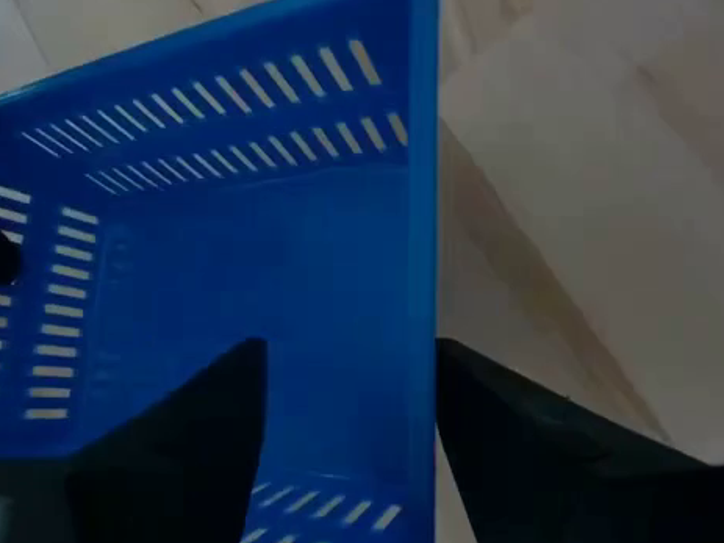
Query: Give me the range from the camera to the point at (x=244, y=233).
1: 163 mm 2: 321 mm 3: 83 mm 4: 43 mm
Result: 1: 163 mm
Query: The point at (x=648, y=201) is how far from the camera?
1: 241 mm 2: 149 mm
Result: 2: 149 mm
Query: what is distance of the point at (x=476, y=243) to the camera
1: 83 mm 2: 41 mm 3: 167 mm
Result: 3: 167 mm
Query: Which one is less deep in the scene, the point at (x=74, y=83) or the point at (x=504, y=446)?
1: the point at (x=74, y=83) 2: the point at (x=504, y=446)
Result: 2: the point at (x=504, y=446)
